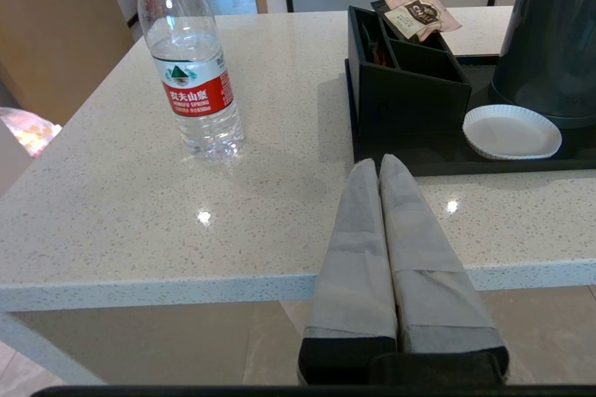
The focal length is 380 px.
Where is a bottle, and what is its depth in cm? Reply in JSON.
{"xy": [176, 16], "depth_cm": 30.8}
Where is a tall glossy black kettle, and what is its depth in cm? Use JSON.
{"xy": [583, 21], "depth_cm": 36.3}
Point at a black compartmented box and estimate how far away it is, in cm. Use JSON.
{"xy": [410, 100], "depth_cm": 39.4}
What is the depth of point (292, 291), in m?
0.320
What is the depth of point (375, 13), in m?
0.485
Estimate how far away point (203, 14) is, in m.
0.321
